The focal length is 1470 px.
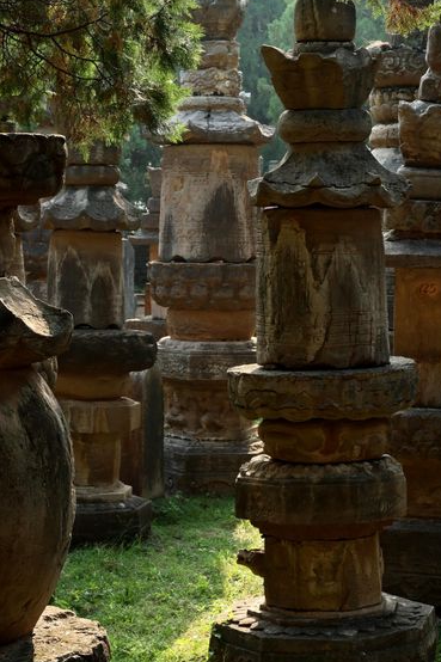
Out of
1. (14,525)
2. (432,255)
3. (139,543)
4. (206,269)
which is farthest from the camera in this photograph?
(206,269)

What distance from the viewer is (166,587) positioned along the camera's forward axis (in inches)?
325

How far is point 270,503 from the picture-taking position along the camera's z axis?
5950 millimetres

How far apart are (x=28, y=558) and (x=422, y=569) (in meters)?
4.44

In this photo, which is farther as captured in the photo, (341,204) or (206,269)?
(206,269)

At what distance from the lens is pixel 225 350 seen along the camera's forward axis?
441 inches

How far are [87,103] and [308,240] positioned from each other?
1084mm

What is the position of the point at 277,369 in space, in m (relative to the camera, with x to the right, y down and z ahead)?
(0.23, 0.16, 6.01)

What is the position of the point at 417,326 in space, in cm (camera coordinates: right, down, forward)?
(100, -2, 750)

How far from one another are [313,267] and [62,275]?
3.77 meters

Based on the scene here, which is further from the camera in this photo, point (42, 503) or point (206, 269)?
point (206, 269)

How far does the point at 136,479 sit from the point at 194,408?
40.2 inches

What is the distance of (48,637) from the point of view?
135 inches

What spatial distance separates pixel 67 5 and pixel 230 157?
216 inches

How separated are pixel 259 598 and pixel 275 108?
95.8ft

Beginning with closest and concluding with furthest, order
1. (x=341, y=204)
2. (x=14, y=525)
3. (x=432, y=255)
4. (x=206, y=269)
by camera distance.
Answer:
(x=14, y=525) → (x=341, y=204) → (x=432, y=255) → (x=206, y=269)

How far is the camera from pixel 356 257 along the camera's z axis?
234 inches

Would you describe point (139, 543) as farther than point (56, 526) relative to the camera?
Yes

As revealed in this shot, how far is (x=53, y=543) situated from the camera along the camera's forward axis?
3.26 metres

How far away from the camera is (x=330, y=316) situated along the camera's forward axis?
5929 millimetres

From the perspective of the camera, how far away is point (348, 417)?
5900mm

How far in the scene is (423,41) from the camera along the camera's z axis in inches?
437

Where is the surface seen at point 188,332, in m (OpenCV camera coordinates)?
(-0.25, 0.01, 11.37)
